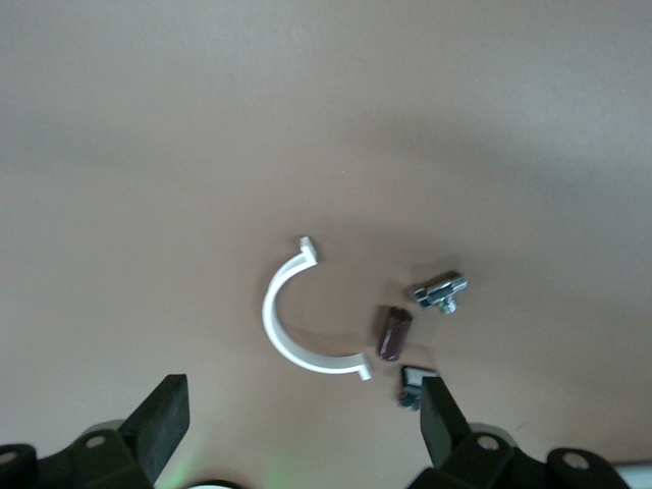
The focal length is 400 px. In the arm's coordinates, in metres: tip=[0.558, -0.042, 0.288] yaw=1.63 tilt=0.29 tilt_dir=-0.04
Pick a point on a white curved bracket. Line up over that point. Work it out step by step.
White curved bracket: at (316, 362)
Going straight down, the gripper lands at: (326, 210)
Error right in the picture ≈ -0.017 m
Error up in the picture ≈ -0.196 m
Picture right, in the arm's axes = (cos(yaw), sin(yaw)) = (cos(1.63), sin(1.63)) = (-0.059, 0.998)
Picture up, in the arm's axes = (-sin(yaw), cos(yaw)) = (-0.998, -0.059)
Move = error right × picture right + error up × picture up = -0.017 × (-0.059, 0.998) + (-0.196) × (-0.998, -0.059) = (0.197, -0.005) m
Target = tip + move = (0.558, -0.042) + (0.197, -0.005) = (0.755, -0.047) m
Length of the move = √(0.197² + (-0.005)²) = 0.197 m
Already lined up (within 0.02 m)? 0.197 ≥ 0.02, so no
